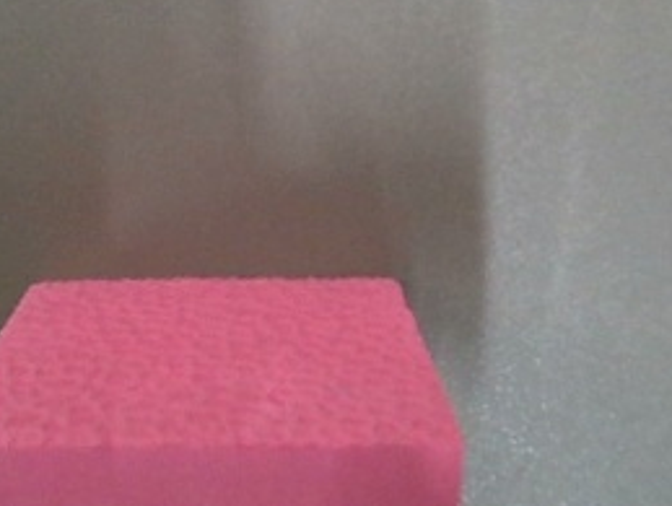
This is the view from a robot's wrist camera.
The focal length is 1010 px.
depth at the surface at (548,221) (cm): 17
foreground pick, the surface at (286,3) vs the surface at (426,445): surface at (426,445)
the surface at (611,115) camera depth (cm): 16
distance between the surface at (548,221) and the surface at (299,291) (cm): 4
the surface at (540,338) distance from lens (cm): 17
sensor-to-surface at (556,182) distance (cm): 17
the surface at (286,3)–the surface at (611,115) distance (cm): 6
